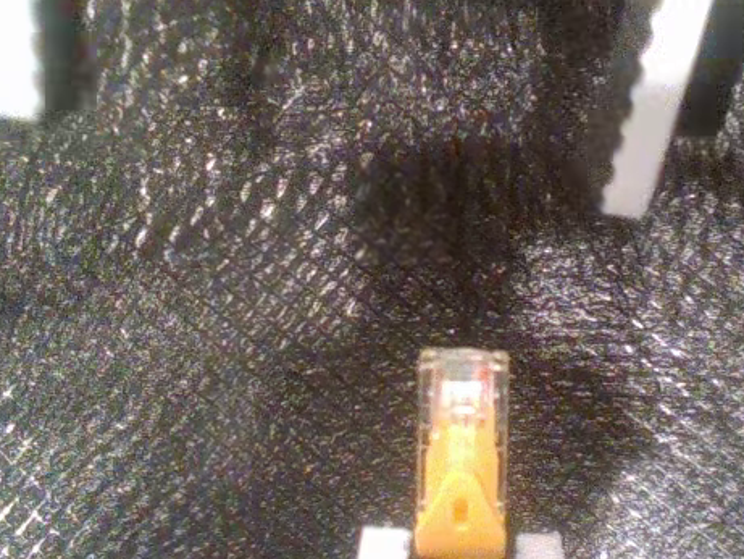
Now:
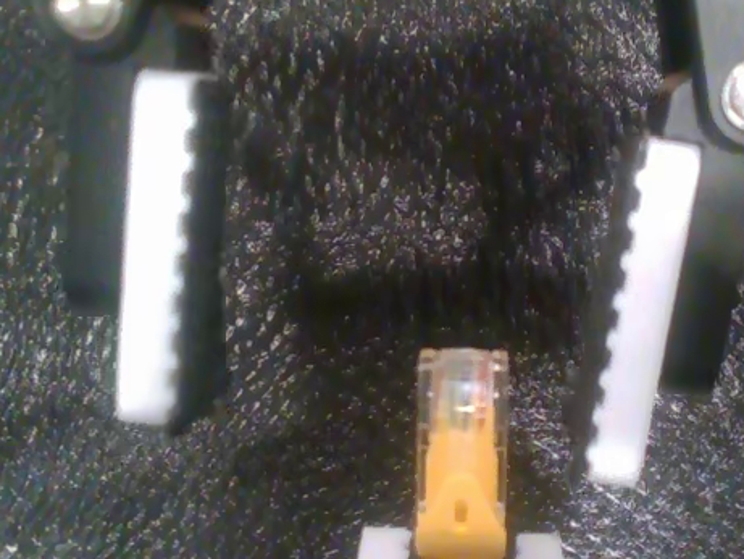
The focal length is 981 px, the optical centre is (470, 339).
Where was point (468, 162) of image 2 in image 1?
[478, 15]
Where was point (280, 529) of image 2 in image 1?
[255, 438]
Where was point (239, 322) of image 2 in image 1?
[209, 202]
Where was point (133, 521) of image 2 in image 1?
[93, 423]
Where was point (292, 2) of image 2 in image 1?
out of view
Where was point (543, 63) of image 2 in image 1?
out of view
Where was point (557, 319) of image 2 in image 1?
[577, 207]
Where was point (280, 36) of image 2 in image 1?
out of view
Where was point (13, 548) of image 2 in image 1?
out of view
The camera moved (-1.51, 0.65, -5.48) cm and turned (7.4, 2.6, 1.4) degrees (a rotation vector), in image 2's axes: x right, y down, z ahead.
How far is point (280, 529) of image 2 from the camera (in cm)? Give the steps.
In image 1: (255, 438)
Lens distortion: small
With the camera's turn undone = (255, 438) rotated by (-7.4, -2.6, -1.4) degrees = (207, 576)
Disparity in x = 207 - 280 = -73 px
Pixels from centre = 207 - 470 = -263 px
Depth = (focal length × move right - pixels from centre × move ahead) / disparity = (981 × (-1.51) - (-263) × (-5.48)) / (-73) = (-1481.31 - 1441.24) / (-73) = -2922.55 / (-73) = 40.0 cm
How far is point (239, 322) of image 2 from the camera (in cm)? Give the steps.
In image 1: (209, 202)
Lens distortion: small
With the camera's turn undone = (209, 202) rotated by (-7.4, -2.6, -1.4) degrees = (162, 336)
Disparity in x = 162 - 239 = -77 px
Pixels from centre = 162 - 470 = -308 px
Depth = (focal length × move right - pixels from centre × move ahead) / disparity = (981 × (-1.51) - (-308) × (-5.48)) / (-77) = (-1481.31 - 1687.84) / (-77) = -3169.15 / (-77) = 41.2 cm
